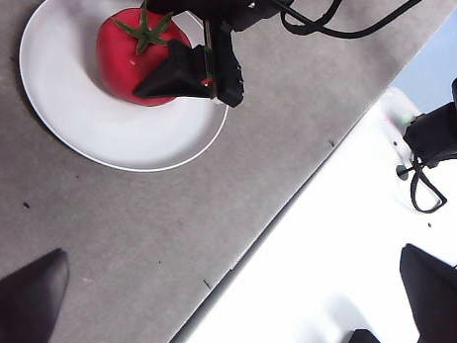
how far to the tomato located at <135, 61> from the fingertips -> roughly 27.5cm
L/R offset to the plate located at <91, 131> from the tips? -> left by 12.3cm
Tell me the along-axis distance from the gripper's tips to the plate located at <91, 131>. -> roughly 25.7cm
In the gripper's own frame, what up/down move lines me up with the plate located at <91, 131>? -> down by 4.7cm
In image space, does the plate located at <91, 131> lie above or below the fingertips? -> above
